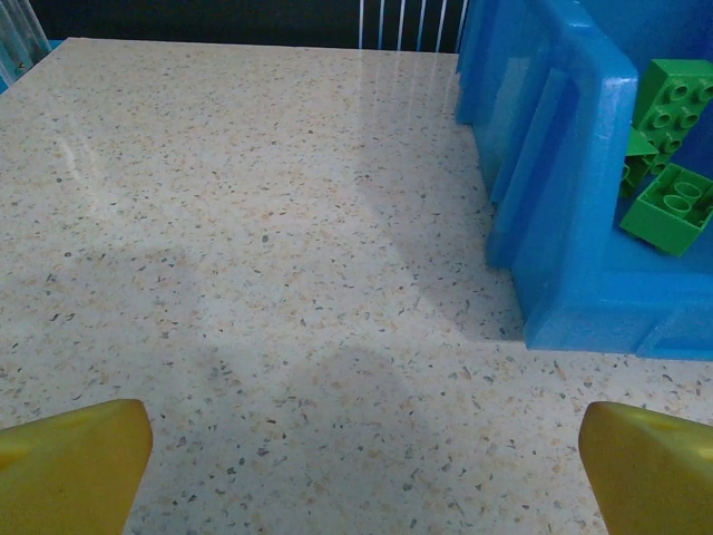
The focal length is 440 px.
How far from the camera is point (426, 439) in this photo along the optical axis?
0.532ft

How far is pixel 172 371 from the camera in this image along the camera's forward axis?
0.580 feet

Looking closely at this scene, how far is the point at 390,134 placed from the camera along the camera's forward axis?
0.299m

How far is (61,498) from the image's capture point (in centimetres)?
6.8

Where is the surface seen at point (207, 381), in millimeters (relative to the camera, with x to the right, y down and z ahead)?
(-60, 46, 175)

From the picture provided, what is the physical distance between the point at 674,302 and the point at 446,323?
0.282ft

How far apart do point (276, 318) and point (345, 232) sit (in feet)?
0.209

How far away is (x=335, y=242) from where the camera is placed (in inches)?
9.00

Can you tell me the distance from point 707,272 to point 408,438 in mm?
180

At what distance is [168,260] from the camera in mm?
217

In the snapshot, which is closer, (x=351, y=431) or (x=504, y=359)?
(x=351, y=431)

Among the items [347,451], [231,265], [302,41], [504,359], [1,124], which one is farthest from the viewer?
[302,41]

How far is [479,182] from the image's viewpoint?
267 mm

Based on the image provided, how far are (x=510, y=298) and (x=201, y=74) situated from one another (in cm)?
30.0

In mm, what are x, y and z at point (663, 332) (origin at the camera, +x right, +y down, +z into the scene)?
(107, 23, 150)

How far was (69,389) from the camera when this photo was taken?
17.0cm

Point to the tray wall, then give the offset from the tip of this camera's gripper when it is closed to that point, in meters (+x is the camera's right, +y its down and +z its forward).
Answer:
(558, 223), offset (0.069, -0.049, 0.056)

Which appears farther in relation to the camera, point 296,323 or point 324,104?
point 324,104
